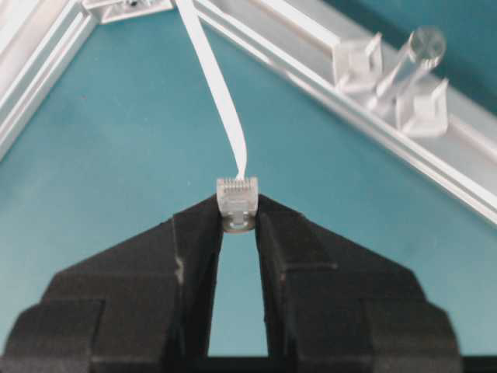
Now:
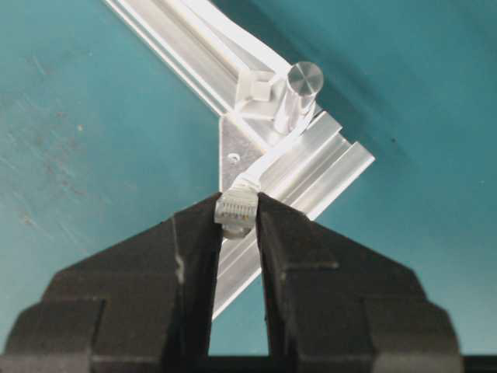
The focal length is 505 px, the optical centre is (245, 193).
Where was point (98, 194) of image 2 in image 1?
out of view
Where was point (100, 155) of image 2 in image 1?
hidden
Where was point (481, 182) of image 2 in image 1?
out of view
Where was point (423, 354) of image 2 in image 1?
on the gripper
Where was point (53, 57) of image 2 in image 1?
hidden
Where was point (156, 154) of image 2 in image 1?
out of view
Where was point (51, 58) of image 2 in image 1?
hidden
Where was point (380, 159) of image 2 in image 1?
out of view
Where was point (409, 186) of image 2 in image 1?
out of view
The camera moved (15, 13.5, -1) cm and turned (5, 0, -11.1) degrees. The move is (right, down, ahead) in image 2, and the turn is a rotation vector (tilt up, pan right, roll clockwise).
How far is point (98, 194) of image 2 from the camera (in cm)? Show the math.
Same point in image 1: out of view, so can't triangulate
Estimated depth ≈ 23.9 cm
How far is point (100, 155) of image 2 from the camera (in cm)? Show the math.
Same point in image 1: hidden, so can't triangulate
Estimated depth ≈ 24.2 cm
